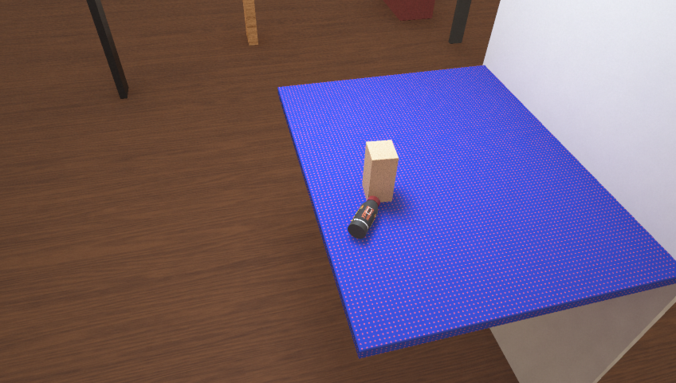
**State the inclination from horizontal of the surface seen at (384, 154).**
0°.

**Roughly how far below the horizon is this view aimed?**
44°.

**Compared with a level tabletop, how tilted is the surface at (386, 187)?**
90°.

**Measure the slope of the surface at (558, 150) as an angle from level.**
0°.

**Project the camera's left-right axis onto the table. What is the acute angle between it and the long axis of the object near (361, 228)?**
65°.

